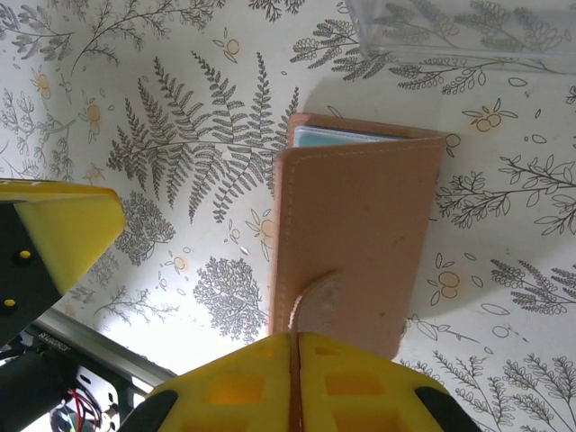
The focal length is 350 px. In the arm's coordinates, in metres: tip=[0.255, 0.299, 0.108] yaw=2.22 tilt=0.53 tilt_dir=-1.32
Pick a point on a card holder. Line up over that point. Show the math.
Card holder: pixel (353, 206)
Where the gripper would land: (320, 319)
Gap right in the picture ≈ 0.007 m
Gap up in the picture ≈ 0.035 m
Picture right, in the arm's axes = (cos(yaw), sin(yaw)) = (cos(2.22), sin(2.22)) = (-0.605, 0.797)
Picture up, in the arm's axes = (-sin(yaw), cos(yaw)) = (-0.797, -0.605)
Move = gap right × picture right + gap up × picture up = 0.007 × (-0.605, 0.797) + 0.035 × (-0.797, -0.605) = (-0.032, -0.016) m
New position = tip + move = (0.255, 0.299) + (-0.032, -0.016) = (0.223, 0.283) m
Length of the move = √((-0.032)² + (-0.016)²) = 0.036 m
Already lined up (within 0.02 m)? 0.036 ≥ 0.02, so no
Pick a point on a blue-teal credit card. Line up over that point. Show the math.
Blue-teal credit card: pixel (307, 135)
Where the gripper would land: (320, 319)
Gap right in the picture ≈ -0.037 m
Gap up in the picture ≈ 0.054 m
Picture right, in the arm's axes = (cos(yaw), sin(yaw)) = (cos(2.22), sin(2.22)) = (-0.605, 0.797)
Picture up, in the arm's axes = (-sin(yaw), cos(yaw)) = (-0.797, -0.605)
Move = gap right × picture right + gap up × picture up = -0.037 × (-0.605, 0.797) + 0.054 × (-0.797, -0.605) = (-0.021, -0.062) m
New position = tip + move = (0.255, 0.299) + (-0.021, -0.062) = (0.234, 0.237) m
Length of the move = √((-0.021)² + (-0.062)²) = 0.065 m
Already lined up (within 0.02 m)? 0.065 ≥ 0.02, so no
